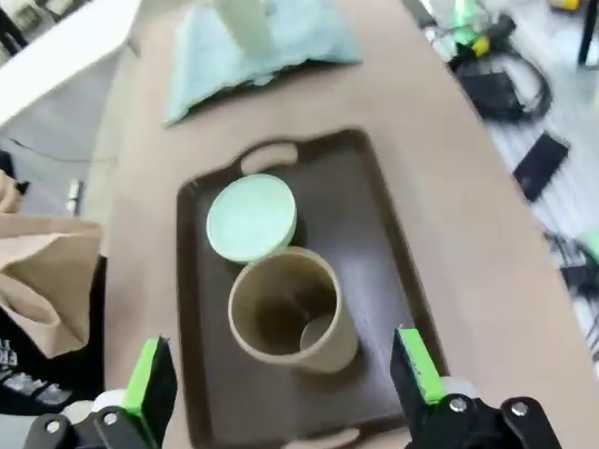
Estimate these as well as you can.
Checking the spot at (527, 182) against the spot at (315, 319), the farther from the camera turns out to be the spot at (527, 182).
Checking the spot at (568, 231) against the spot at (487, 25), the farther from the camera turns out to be the spot at (487, 25).
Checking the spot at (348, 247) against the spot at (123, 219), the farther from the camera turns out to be the spot at (123, 219).
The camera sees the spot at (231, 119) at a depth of 66 cm.
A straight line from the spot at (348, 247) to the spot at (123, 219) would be 38 cm long.
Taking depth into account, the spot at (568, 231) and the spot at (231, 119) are 58 cm apart.
